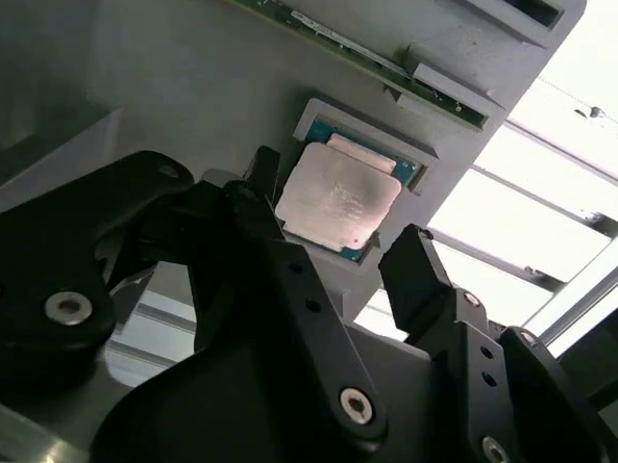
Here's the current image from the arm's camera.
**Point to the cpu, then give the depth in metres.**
[338, 201], 0.170 metres

